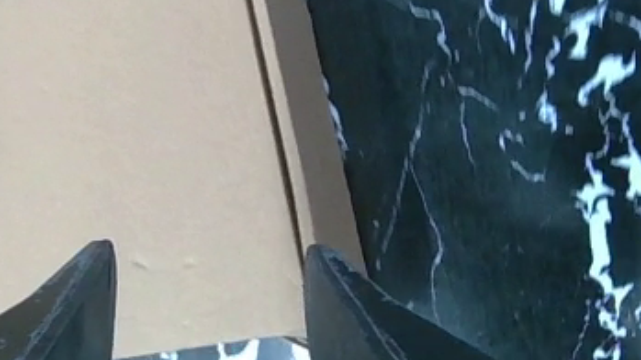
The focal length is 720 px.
To be in line with the box seen at (122,87), the fingertips should slide 1.4 inches to the left.
The box seen at (122,87) is at a depth of 11.7 inches.
